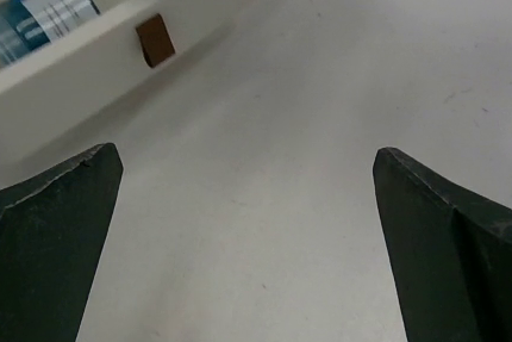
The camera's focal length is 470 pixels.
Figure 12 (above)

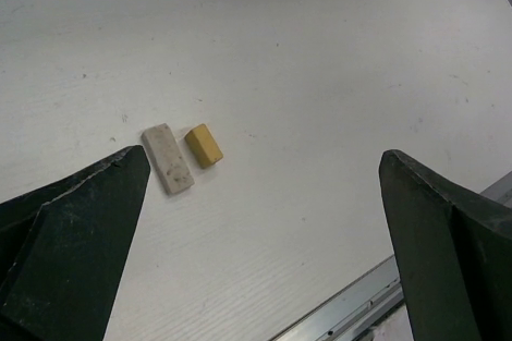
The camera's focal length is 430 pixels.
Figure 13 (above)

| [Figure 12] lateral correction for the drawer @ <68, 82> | left |
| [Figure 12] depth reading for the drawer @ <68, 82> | 0.301 meters |
